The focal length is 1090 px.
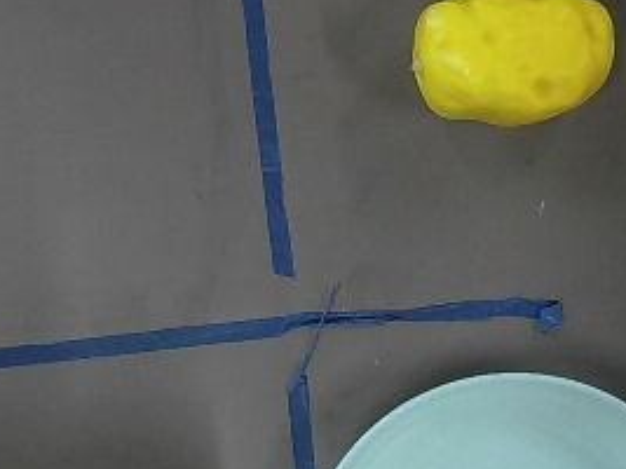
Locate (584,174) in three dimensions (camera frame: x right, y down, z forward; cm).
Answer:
(13.3, -2.9, 53.9)

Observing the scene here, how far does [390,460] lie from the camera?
52.6 centimetres

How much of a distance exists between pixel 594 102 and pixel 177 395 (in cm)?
24.9

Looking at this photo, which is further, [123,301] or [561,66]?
[123,301]

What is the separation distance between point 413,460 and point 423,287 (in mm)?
84

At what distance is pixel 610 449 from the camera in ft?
1.744

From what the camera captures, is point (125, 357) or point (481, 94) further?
point (125, 357)

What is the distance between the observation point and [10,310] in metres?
0.529

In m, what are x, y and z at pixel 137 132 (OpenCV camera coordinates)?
(-0.086, -0.050, 0.529)

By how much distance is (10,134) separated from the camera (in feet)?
1.727

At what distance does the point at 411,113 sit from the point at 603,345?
148mm

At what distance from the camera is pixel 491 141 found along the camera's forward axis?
0.536 metres

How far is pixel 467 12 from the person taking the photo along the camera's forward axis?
0.492m

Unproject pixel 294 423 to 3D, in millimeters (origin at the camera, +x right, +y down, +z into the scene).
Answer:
(-9, 93, 537)

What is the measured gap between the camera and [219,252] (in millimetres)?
533

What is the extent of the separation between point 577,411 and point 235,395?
16.5 cm

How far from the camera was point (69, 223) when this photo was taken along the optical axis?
1.736 feet

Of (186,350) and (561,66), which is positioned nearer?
(561,66)

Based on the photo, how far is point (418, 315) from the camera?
0.537 meters

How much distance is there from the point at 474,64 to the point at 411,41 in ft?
0.172

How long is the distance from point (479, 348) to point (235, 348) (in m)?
0.120
